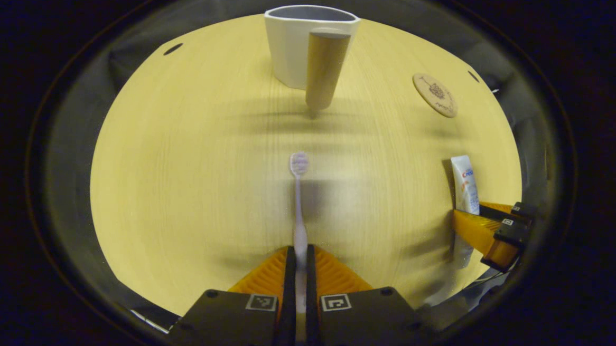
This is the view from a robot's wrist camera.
Work out how far the toothbrush seen at x=299, y=195 is from the camera's viewpoint. Don't use digits.
=> one hundred forty-six millimetres
Work out how far the spot at x=222, y=146 is from the camera's viewpoint. Don't use digits.
=> one hundred fifty-two millimetres
Work out how far the spot at x=394, y=107 is from the camera's viewpoint. Don't use digits.
=> one hundred seventy-five millimetres
Work out how far the spot at x=254, y=216 is from the camera's viewpoint. Don't use digits.
=> one hundred forty-two millimetres
